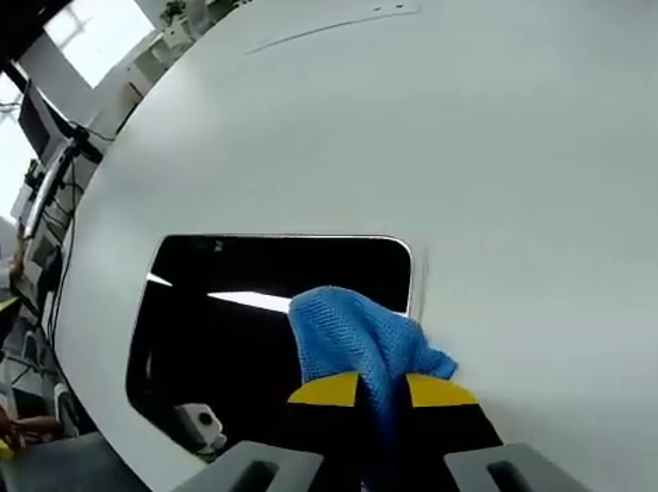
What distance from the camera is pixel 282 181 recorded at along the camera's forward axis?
20.8cm

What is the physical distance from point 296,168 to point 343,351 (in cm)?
14.3

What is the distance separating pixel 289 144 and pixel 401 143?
0.091m

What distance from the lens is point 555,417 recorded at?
3.37 inches

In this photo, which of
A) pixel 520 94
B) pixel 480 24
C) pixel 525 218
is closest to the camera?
pixel 525 218

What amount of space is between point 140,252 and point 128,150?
1.082 feet

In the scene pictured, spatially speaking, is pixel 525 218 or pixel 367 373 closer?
pixel 367 373

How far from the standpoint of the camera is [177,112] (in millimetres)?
386

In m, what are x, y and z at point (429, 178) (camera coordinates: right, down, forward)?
(0.058, -0.040, 0.163)

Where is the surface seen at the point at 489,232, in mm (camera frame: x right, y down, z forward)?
(82, -7, 135)

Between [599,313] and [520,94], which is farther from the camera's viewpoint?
[520,94]

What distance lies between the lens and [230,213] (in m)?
0.215

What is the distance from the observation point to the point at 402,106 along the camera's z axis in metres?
0.198

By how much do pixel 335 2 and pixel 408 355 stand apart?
548 millimetres

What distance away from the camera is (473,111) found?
17.3 cm

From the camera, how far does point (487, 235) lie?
0.135 meters

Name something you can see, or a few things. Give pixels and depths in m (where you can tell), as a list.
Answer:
- white table [532, 143]: 0.146 m
- blue cleaning cloth [357, 340]: 0.106 m
- dark rectangular mirror [219, 316]

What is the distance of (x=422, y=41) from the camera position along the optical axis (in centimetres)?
23.6
